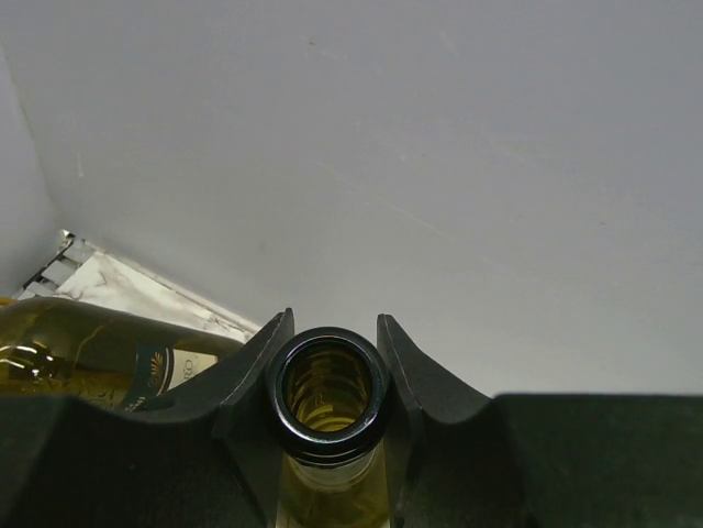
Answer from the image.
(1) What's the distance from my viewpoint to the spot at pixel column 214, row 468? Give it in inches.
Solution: Looks like 2.6 inches.
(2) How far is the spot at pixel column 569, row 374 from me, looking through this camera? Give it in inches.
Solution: Looks like 14.2 inches.
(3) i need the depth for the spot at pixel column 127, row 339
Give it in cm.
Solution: Somewhere near 27.0 centimeters.
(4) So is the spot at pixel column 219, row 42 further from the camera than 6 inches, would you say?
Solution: Yes
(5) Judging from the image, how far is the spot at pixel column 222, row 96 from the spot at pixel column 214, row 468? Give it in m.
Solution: That's roughly 0.260 meters.
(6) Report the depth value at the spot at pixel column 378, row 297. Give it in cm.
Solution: Its depth is about 37.2 centimeters.
